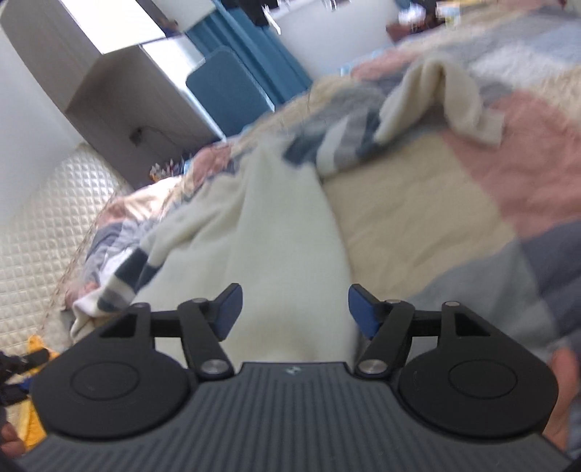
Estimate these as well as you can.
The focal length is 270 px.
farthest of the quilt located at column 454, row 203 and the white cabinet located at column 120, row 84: the white cabinet
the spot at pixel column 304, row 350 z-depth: 22 cm
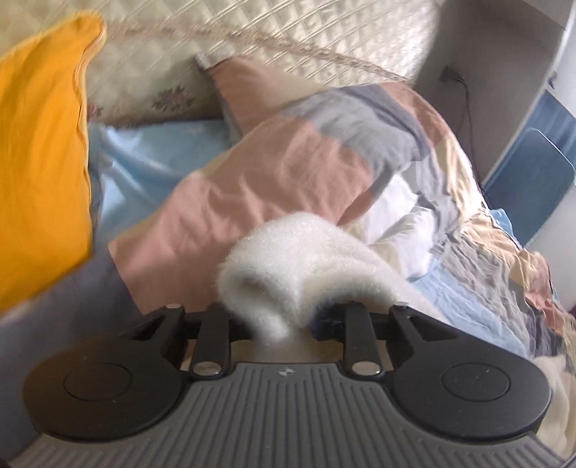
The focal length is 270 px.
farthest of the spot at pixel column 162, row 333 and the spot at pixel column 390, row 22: the spot at pixel column 390, row 22
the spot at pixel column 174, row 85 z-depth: 36 cm
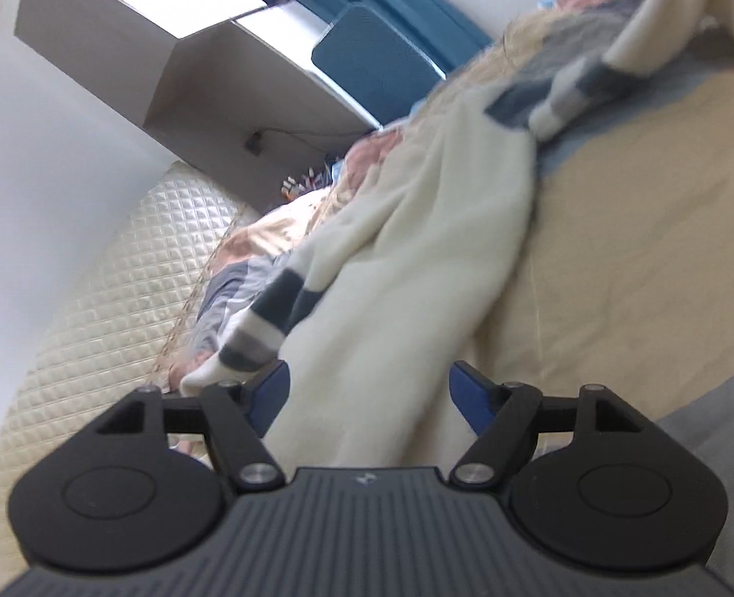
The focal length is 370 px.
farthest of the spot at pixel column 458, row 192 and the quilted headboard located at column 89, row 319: the quilted headboard located at column 89, row 319
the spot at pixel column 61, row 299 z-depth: 88 cm
